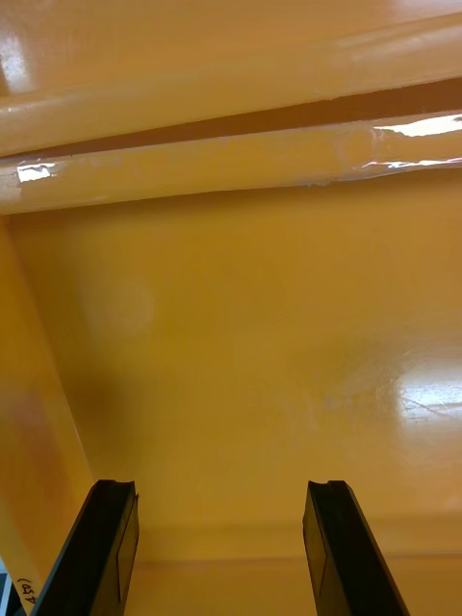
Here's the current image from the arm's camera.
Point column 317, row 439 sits 0.23 m from the camera.
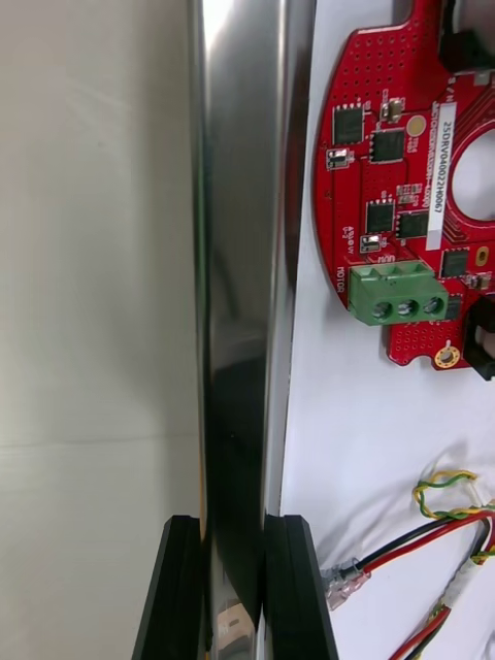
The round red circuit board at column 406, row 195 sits 0.10 m from the camera.
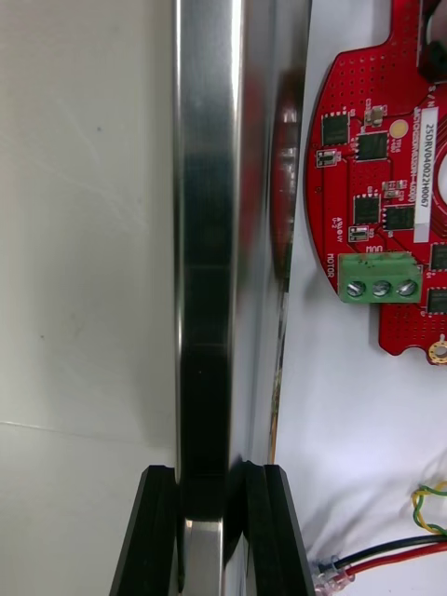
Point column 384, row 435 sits 0.11 m from the camera.
